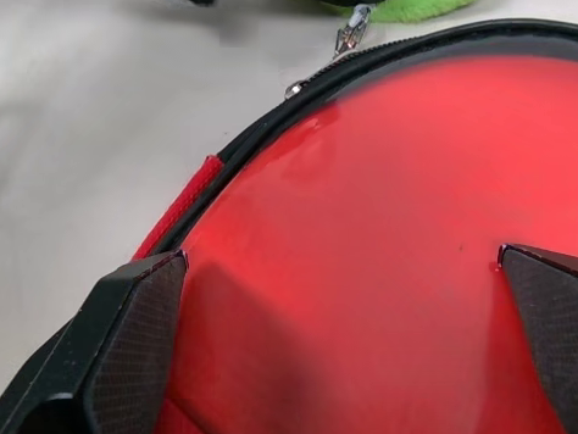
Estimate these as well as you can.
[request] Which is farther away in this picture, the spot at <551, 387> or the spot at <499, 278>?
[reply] The spot at <499, 278> is more distant.
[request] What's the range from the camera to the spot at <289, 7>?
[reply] About 18.0 cm.
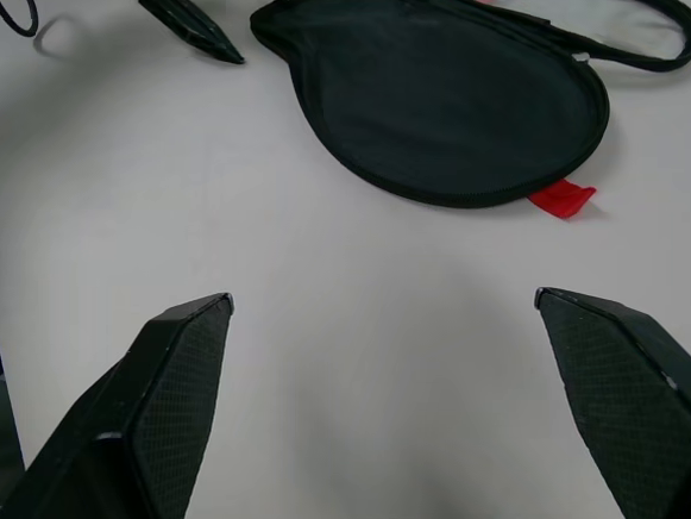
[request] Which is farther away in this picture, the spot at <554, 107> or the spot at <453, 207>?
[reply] The spot at <554, 107> is more distant.
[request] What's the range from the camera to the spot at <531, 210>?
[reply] About 24.7 cm.
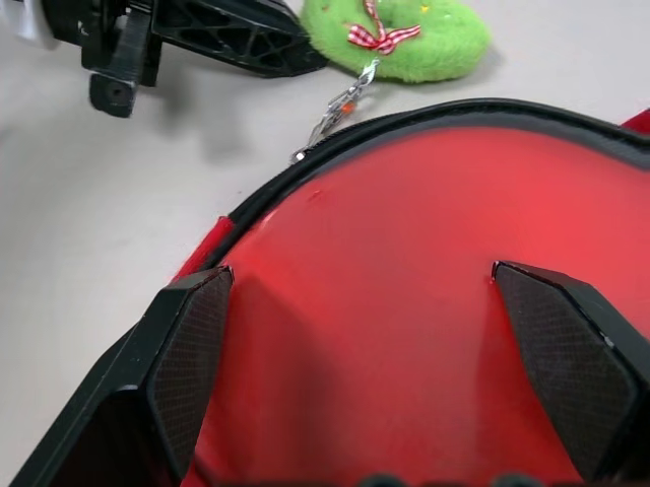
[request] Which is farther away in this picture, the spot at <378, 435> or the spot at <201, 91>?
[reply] The spot at <201, 91> is more distant.
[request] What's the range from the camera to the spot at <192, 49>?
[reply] About 15.9 cm.
